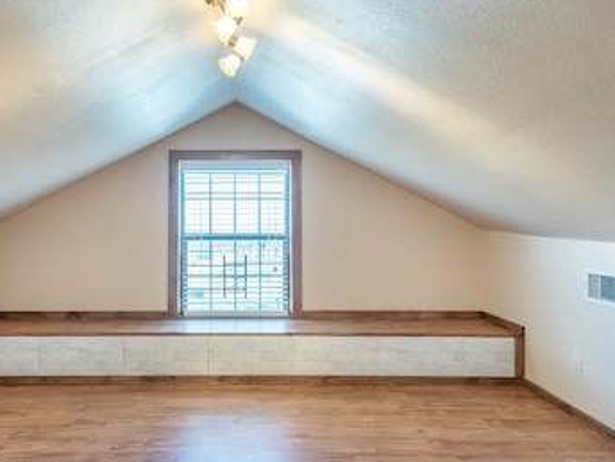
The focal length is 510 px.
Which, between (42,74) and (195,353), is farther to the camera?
(195,353)

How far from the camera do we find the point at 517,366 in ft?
14.6

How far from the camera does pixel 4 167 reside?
9.58 ft

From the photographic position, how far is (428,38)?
1.94 meters

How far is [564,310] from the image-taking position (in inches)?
156

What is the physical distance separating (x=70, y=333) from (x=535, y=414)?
3.49 metres

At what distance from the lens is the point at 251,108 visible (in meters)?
4.56

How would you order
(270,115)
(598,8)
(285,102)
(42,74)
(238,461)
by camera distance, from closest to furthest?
(598,8)
(42,74)
(238,461)
(285,102)
(270,115)

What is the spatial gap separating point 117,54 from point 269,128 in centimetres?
248

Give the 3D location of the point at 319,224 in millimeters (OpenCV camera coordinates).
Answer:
(76, -65, 4782)

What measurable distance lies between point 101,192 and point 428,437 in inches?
129

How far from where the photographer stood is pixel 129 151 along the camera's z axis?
4.27 metres

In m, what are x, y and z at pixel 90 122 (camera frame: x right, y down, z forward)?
(-1.35, -0.67, 2.99)

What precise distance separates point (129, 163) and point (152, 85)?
1.77 m

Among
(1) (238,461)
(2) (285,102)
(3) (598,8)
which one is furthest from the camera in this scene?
(2) (285,102)

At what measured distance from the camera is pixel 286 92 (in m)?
3.49

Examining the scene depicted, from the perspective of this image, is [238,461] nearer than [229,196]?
Yes

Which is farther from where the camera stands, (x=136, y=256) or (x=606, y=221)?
(x=136, y=256)

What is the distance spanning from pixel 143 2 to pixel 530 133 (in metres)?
1.75

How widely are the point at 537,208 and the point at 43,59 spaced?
3005 millimetres

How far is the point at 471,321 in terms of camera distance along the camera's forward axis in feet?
15.9

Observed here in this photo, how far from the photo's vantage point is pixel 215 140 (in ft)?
15.1

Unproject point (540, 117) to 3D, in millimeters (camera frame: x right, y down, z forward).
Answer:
(923, -466, 2228)
